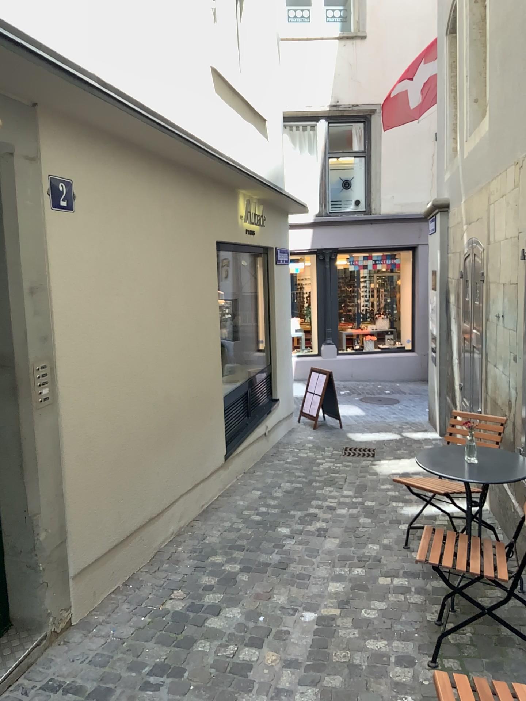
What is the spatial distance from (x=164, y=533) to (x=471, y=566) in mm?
2104

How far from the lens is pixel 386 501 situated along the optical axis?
4.82 metres

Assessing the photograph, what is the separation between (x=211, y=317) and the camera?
4.75 metres

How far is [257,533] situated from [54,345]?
219 cm

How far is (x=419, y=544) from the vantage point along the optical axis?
2.74m

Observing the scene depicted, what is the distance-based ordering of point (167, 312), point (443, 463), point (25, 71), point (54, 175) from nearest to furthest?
point (25, 71) < point (54, 175) < point (443, 463) < point (167, 312)

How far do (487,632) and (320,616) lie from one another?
796mm

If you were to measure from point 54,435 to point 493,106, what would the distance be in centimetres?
365

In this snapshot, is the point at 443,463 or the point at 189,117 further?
the point at 189,117

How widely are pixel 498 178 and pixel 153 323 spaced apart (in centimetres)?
269

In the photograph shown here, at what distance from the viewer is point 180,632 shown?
2.82 m

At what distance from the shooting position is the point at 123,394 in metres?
3.34

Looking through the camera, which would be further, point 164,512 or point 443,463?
point 164,512

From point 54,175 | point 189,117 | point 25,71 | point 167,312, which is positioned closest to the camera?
point 25,71

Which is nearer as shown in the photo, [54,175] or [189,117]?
[54,175]

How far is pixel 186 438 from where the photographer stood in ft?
14.3

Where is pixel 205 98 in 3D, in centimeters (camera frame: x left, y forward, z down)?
(48, 478, -204)

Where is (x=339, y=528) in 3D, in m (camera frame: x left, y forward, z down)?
(-0.55, 4.24, 1.30)

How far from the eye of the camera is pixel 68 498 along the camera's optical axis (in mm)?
2764

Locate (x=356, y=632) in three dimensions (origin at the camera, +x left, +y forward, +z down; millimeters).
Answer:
(-441, 2812, 1361)

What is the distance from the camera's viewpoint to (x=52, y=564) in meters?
2.70

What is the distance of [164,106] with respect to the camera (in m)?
3.94

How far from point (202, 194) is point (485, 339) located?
2.61 meters
